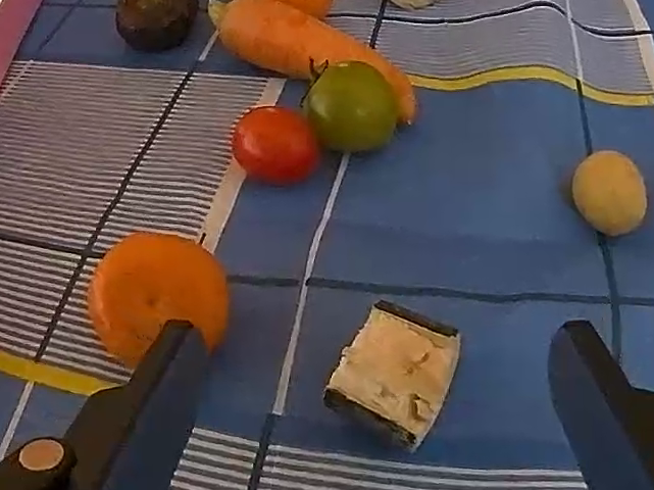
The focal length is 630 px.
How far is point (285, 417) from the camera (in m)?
0.157
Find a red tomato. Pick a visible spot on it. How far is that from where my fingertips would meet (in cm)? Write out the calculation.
Where the fingertips would meet: at (380, 332), depth ~ 12.9 cm
Red tomato: at (273, 144), depth ~ 21.0 cm
Ahead = object depth - fingertip depth = 21.0 - 12.9 = 8.1 cm
Right of the fingertips ~ -3.5 cm
Down from the fingertips ~ -4.2 cm
Distance = sqrt(ahead**2 + right**2 + down**2) = sqrt(8.1**2 + (-3.5)**2 + (-4.2)**2) = 9.8 cm
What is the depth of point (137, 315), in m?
0.151
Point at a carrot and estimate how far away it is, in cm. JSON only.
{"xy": [262, 30], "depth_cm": 25.3}
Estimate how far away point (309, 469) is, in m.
0.147
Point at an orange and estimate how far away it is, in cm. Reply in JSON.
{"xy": [148, 283], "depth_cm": 15.5}
